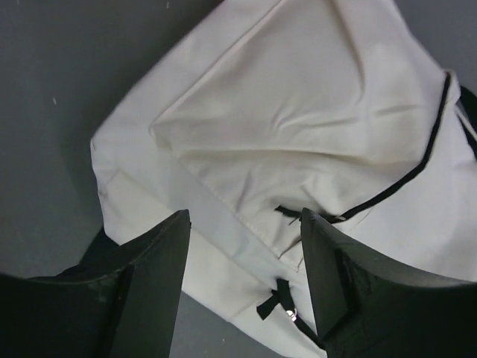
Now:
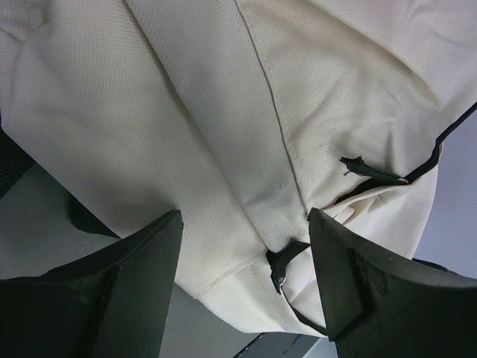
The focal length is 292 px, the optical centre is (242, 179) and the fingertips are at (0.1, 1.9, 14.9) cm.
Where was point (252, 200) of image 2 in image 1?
[236, 254]
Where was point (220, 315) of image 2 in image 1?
[255, 337]
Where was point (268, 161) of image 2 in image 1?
[231, 227]
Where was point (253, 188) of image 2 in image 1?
[232, 246]
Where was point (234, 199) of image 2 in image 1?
[225, 255]
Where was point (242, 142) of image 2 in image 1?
[209, 219]
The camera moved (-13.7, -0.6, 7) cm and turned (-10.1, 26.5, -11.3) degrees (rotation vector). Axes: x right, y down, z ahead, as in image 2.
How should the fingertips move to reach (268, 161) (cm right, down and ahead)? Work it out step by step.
Same point in image 1: (231, 227)
Lens distortion: small
Without the rotation = (231, 227) rotated by (10.1, -26.5, 11.3) degrees = (79, 159)
Parallax in x = 79 - 268 = -189 px
Pixels from centre = 79 - 242 = -163 px
Depth = (focal length * move right - pixels from centre * move ahead) / parallax = (292 * (-13.7) - (-163) * 7) / (-189) = (-4000.4 - (-1141)) / (-189) = -2859.4 / (-189) = 15.1 cm
Right of the camera = (x - centre x) * depth / focal length = (268 - 242) * 15.1 / 292 = 1.3 cm
Down from the camera = (y - centre y) * depth / focal length = (161 - 179) * 15.1 / 292 = -0.9 cm
From the fingertips = (right, down, depth) - fingertips = (1.3, -0.9, 15.1) - (0.1, 1.9, 14.9) = (1.2, -2.8, 0.2) cm
Would closing now pinch that exact spot? no
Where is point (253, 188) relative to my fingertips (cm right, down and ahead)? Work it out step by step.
Same point in image 1: (232, 246)
Lens distortion: small
Without the rotation = (232, 246) rotated by (10.1, -26.5, 11.3) degrees = (76, 180)
Parallax in x = 76 - 253 = -177 px
Pixels from centre = 76 - 242 = -166 px
Depth = (focal length * move right - pixels from centre * move ahead) / parallax = (292 * (-13.7) - (-166) * 7) / (-177) = (-4000.4 - (-1162)) / (-177) = -2838.4 / (-177) = 16.0 cm
Right of the camera = (x - centre x) * depth / focal length = (253 - 242) * 16.0 / 292 = 0.6 cm
Down from the camera = (y - centre y) * depth / focal length = (188 - 179) * 16.0 / 292 = 0.5 cm
From the fingertips = (right, down, depth) - fingertips = (0.6, 0.5, 16.0) - (0.1, 1.9, 14.9) = (0.5, -1.4, 1.1) cm
Would closing now pinch that exact spot? no
